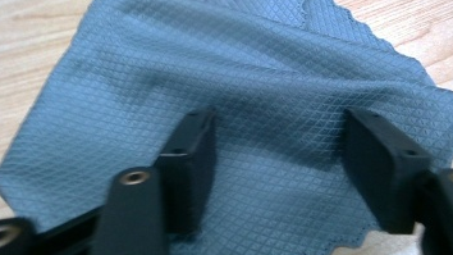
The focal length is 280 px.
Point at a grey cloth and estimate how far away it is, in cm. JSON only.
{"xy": [246, 46], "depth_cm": 11.3}
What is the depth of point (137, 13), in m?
0.114
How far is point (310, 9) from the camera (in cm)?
13.6
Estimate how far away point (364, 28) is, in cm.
13.7
